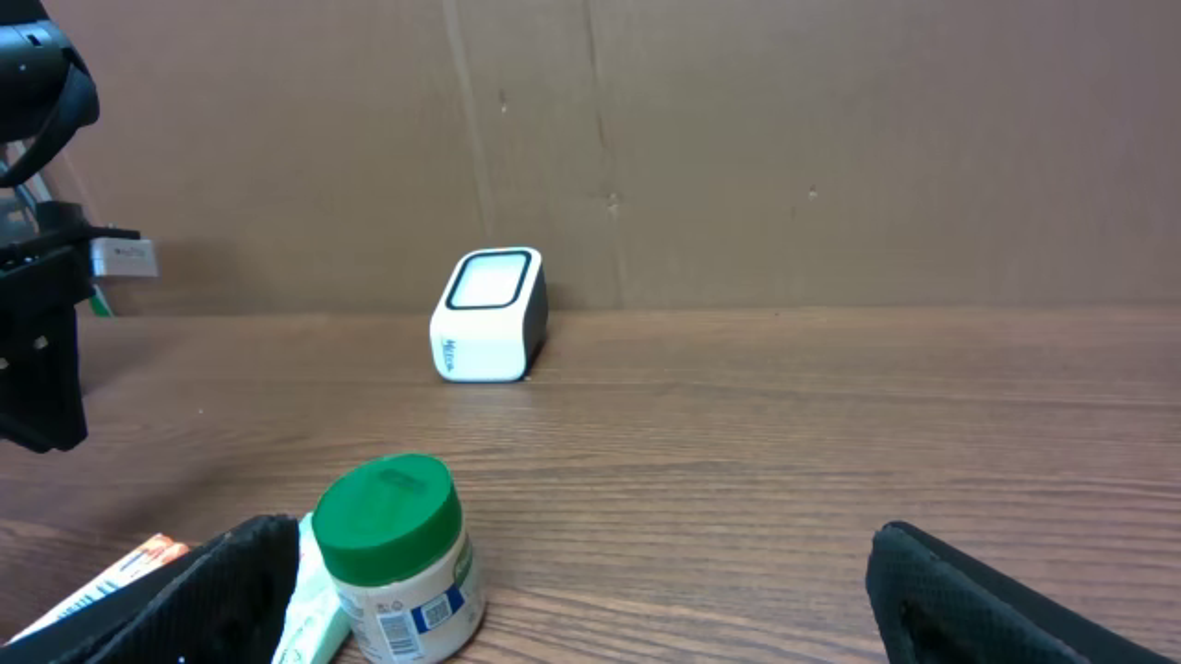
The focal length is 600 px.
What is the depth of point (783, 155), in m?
0.544
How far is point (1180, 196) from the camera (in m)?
0.474
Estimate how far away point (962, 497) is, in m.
0.342
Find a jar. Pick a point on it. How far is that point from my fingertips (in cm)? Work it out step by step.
Where the fingertips would meet: at (583, 549), depth ≈ 9.5 cm
Jar: at (388, 519), depth ≈ 26.7 cm
Ahead = object depth - fingertip depth = 26.7 - 9.5 = 17.2 cm
Right of the fingertips ≈ -8.8 cm
Down from the fingertips ≈ 5.0 cm
Total distance = √(ahead² + right² + down²) = √(17.2² + (-8.8)² + 5.0²) = 20.0 cm
